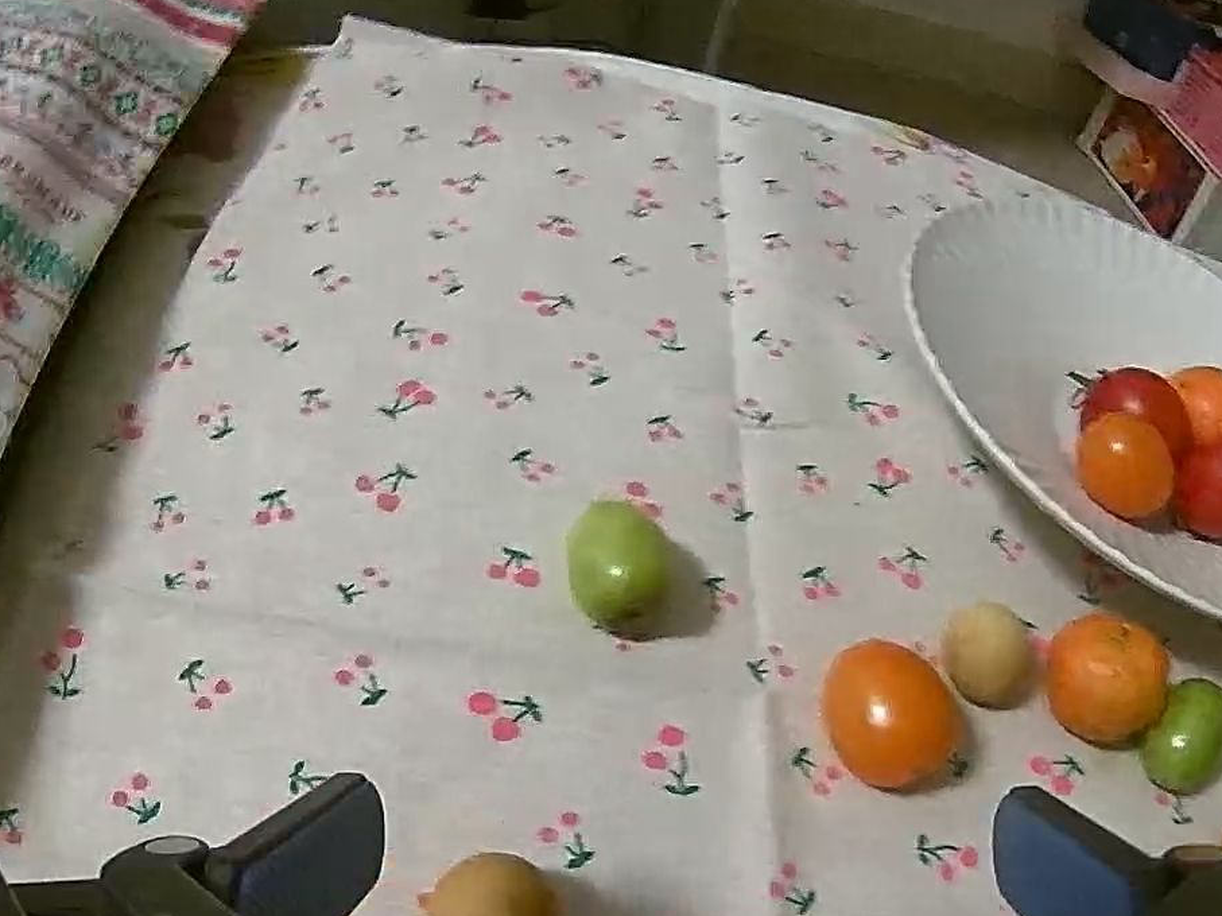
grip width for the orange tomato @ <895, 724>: 3 centimetres
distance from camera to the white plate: 36 centimetres
